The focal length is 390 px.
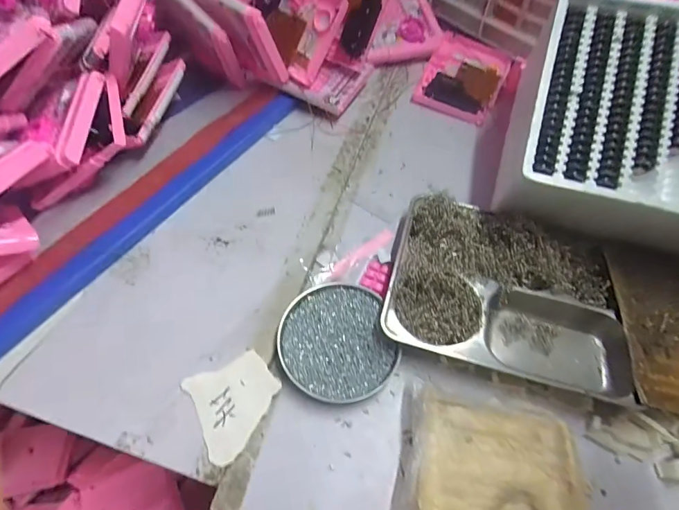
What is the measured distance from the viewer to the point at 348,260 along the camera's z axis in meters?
0.518

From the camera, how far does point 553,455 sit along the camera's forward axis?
378 millimetres

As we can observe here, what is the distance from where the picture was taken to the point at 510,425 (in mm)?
393

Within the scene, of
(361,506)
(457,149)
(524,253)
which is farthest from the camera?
(457,149)

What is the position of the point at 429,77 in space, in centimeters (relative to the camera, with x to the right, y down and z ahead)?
(16.0, -31.6, 70.2)

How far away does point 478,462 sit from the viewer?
378 millimetres

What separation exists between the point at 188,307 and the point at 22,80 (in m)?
0.333

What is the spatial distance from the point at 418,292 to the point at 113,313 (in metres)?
0.363

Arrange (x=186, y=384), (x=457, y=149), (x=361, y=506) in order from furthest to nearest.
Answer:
1. (x=457, y=149)
2. (x=186, y=384)
3. (x=361, y=506)

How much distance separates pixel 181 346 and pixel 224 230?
0.164 m

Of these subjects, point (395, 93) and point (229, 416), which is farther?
point (395, 93)

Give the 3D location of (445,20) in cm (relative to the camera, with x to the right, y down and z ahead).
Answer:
(20.3, -45.1, 75.7)

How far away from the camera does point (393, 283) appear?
1.505ft

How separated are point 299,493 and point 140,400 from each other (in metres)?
0.193

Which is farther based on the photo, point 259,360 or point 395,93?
point 395,93

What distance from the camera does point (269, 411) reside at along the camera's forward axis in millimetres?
413

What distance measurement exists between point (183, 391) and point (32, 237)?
0.806 feet

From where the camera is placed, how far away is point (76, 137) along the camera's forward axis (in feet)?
1.517

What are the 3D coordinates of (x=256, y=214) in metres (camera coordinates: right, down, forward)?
(-0.117, -0.057, 0.552)

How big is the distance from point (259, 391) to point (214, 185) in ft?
1.015

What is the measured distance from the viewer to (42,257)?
0.484 meters

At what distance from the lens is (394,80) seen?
72.8cm

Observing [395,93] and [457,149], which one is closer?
[457,149]
